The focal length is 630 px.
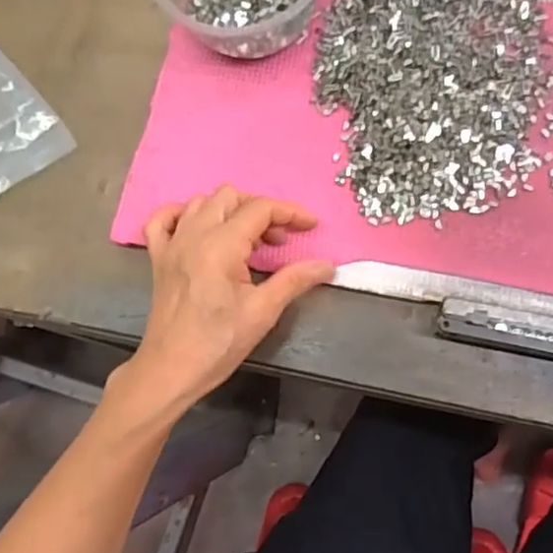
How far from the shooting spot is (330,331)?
15.84 inches

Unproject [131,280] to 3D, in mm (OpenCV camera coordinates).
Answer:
(-94, 3, 427)

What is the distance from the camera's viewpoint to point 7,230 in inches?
17.65

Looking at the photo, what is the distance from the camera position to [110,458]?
1.118ft

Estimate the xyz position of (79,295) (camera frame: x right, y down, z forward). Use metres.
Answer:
(-0.129, 0.013, 0.432)

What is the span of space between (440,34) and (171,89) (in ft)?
0.62

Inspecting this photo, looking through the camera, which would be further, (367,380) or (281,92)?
(281,92)

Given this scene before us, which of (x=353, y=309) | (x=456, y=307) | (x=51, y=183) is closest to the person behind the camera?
(x=456, y=307)

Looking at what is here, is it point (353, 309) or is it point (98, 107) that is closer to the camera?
point (353, 309)

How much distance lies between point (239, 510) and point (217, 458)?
5.83 inches

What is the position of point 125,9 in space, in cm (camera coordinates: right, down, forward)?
(-10.9, -19.8, 48.1)

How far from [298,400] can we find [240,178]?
0.70 metres

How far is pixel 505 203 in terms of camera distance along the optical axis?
0.39 meters

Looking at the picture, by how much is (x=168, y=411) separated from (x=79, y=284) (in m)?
0.13

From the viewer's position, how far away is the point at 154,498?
0.81 meters

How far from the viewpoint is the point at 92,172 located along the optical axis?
45.0cm

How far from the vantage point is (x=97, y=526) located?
1.129 ft

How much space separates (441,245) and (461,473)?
299 mm

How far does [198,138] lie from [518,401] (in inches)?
10.71

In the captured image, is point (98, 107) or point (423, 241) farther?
point (98, 107)

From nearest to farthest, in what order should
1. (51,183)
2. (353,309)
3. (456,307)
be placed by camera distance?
(456,307)
(353,309)
(51,183)

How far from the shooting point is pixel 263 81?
43.8cm

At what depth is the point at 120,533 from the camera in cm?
36.0
